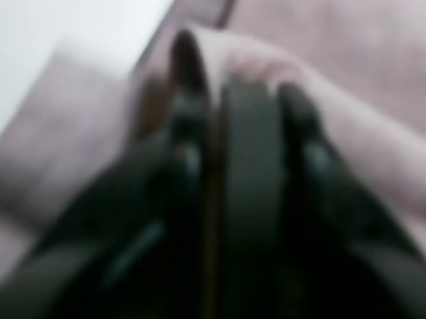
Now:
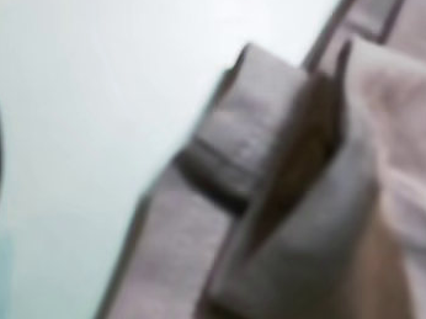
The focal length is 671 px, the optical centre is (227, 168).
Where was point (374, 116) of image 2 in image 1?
hidden
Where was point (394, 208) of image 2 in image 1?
hidden
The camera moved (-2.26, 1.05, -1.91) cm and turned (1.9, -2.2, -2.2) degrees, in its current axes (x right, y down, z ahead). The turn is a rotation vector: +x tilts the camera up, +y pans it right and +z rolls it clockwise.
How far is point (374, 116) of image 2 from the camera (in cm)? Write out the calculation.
Same point in image 1: hidden, so can't triangulate
Depth by eye ≈ 14.6 cm
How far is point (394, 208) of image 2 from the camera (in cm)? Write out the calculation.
Same point in image 1: hidden, so can't triangulate
Depth by eye ≈ 14.5 cm
